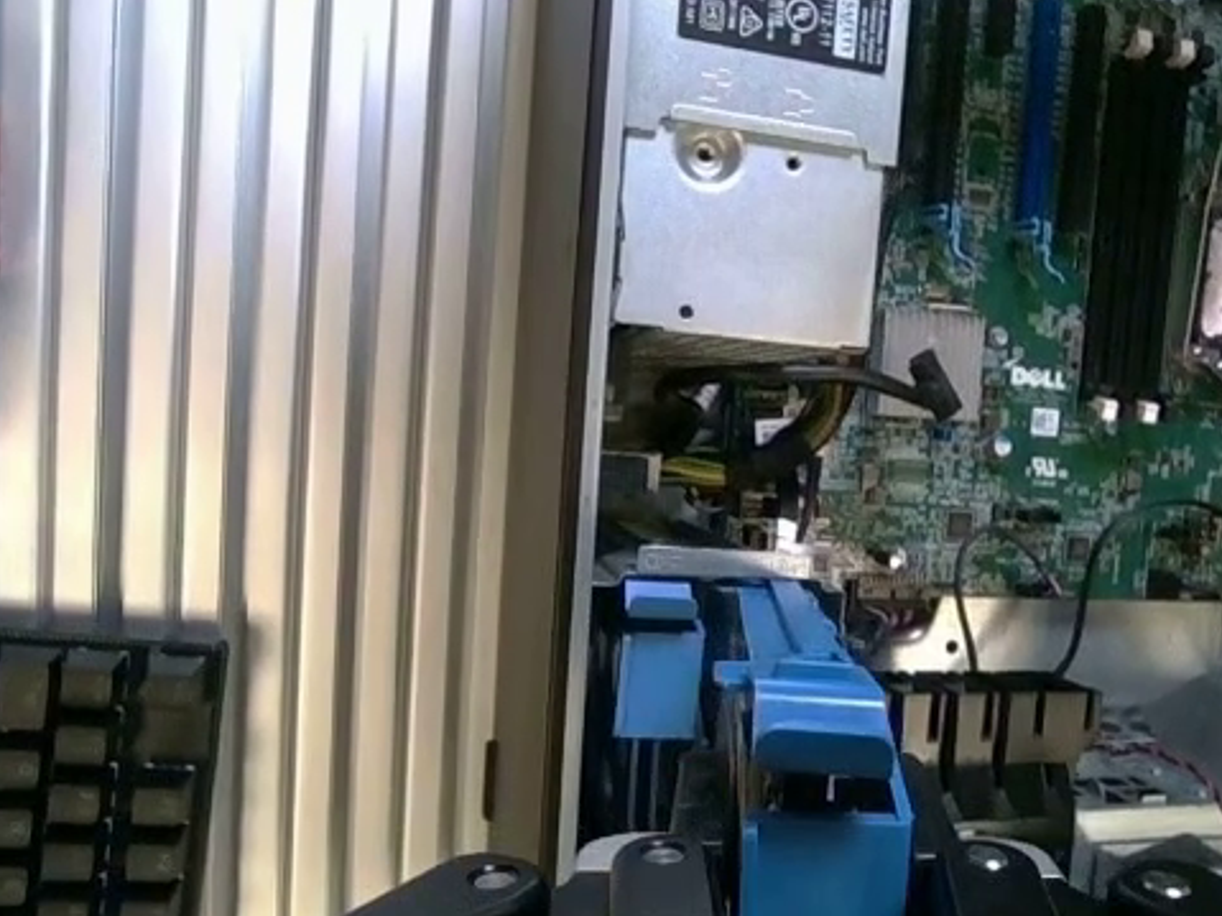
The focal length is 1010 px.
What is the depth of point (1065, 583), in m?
0.439
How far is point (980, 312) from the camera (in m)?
0.415
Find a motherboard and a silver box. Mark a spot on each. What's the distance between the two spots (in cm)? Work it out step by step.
Motherboard: at (1144, 294), depth ≈ 43.3 cm
Silver box: at (758, 151), depth ≈ 23.2 cm
Gap across the image ≈ 17.5 cm
Depth gap = 43.3 − 23.2 = 20.1 cm
Total distance = √(gap across the image² + depth gap²) = √(17.5² + 20.1²) = 26.7 cm
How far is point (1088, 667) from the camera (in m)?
0.457
